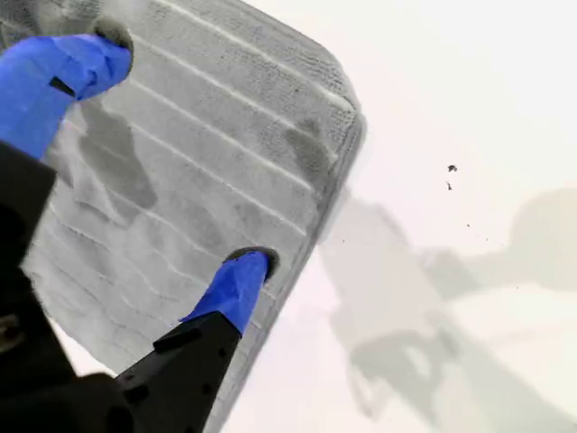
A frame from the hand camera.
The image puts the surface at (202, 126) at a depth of 25 centimeters.
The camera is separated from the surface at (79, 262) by 34 centimeters.
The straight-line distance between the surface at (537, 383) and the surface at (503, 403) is 2 centimeters.
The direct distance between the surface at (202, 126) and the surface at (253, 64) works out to 5 centimeters.
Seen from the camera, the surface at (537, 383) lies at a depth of 19 centimeters.
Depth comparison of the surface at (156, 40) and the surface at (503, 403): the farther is the surface at (156, 40).
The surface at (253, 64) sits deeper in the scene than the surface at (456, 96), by 4 centimeters.
